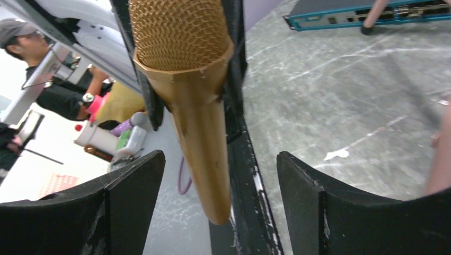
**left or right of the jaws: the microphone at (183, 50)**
left

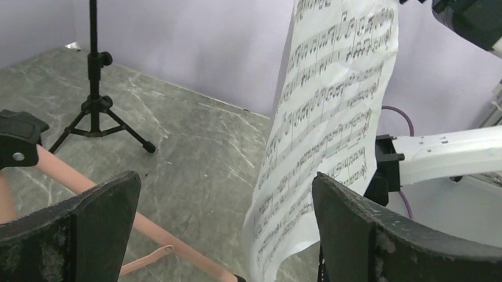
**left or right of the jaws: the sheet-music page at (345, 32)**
right

